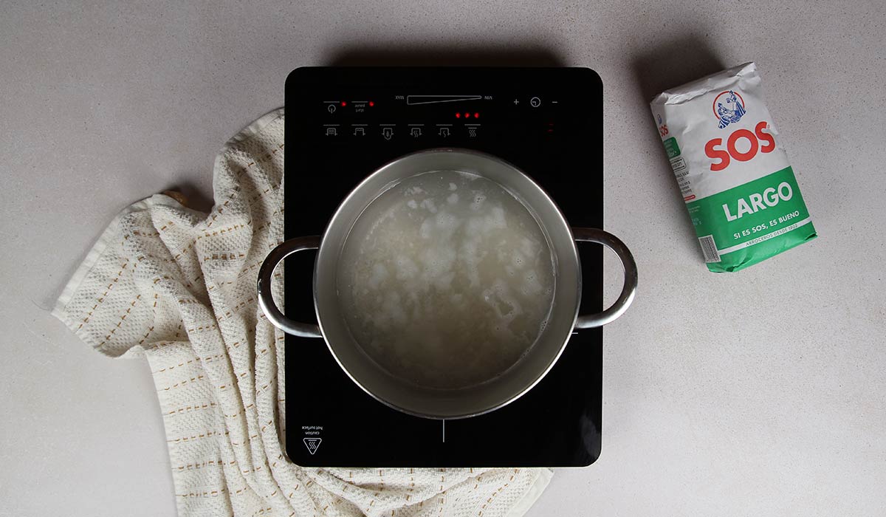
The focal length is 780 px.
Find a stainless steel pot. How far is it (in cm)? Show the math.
Position in the image: (481, 391)
Edge pixels: (261, 298), (635, 279)
Size in pixels = sqrt((635 - 261)**2 + (298 - 279)**2) = 374 px
Actual size ~ 31.1 cm
Distance = focal length * actual size / size in pixels = 780 * 31.1 / 374 = 64.9 cm
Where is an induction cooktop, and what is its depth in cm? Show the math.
Position in the image: (390, 131)
Edge pixels: (440, 67), (444, 464)
Size in pixels = sqrt((444 - 440)**2 + (464 - 67)**2) = 397 px
Actual size ~ 36.5 cm
Distance = focal length * actual size / size in pixels = 780 * 36.5 / 397 = 71.7 cm
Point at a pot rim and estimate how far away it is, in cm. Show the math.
Position in the image: (557, 221)
Edge pixels: (314, 304), (577, 251)
Size in pixels = sqrt((577 - 314)**2 + (304 - 251)**2) = 268 px
Actual size ~ 21.2 cm
Distance = focal length * actual size / size in pixels = 780 * 21.2 / 268 = 61.7 cm
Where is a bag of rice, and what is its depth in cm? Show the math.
Position in the image: (731, 169)
Edge pixels: (699, 79), (765, 258)
Size in pixels = sqrt((765 - 699)**2 + (258 - 79)**2) = 191 px
Actual size ~ 17.5 cm
Distance = focal length * actual size / size in pixels = 780 * 17.5 / 191 = 71.5 cm
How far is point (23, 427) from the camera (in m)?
0.799
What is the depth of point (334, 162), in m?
0.714
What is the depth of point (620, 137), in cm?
77.1
